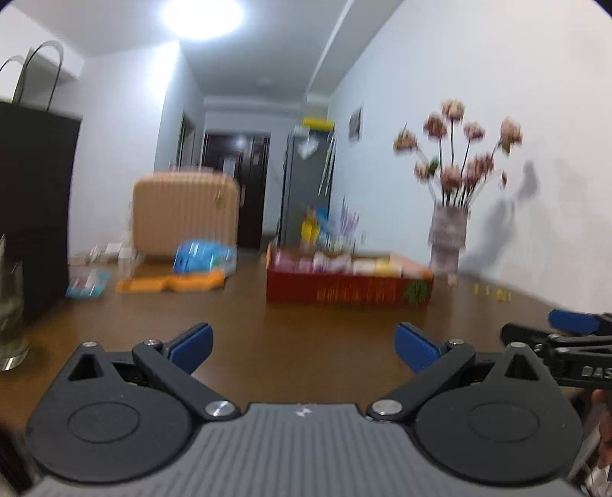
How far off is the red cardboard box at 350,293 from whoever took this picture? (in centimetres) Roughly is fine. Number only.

51

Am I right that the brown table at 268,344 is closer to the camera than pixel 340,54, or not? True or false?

True.

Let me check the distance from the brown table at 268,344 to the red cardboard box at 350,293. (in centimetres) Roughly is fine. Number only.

20

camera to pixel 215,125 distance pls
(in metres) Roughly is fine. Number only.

4.54

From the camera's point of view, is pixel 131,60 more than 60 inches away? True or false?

True.

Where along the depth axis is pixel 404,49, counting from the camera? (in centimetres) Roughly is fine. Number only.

147

